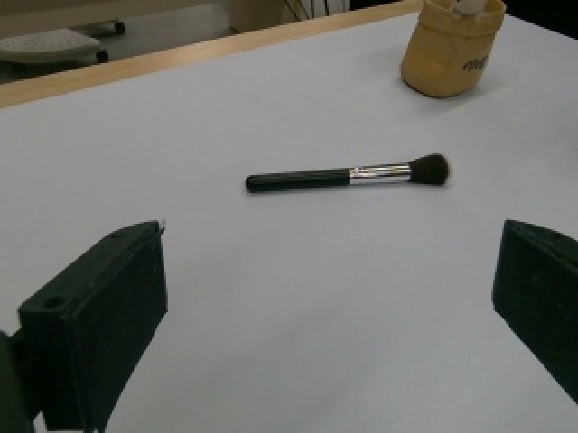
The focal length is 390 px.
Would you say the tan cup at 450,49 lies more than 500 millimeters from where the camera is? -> no
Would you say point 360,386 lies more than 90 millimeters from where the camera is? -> yes
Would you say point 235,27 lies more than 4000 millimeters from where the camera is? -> no
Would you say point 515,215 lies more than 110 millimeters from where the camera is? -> yes
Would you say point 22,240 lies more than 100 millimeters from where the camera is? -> yes
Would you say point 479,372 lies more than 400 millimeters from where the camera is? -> no
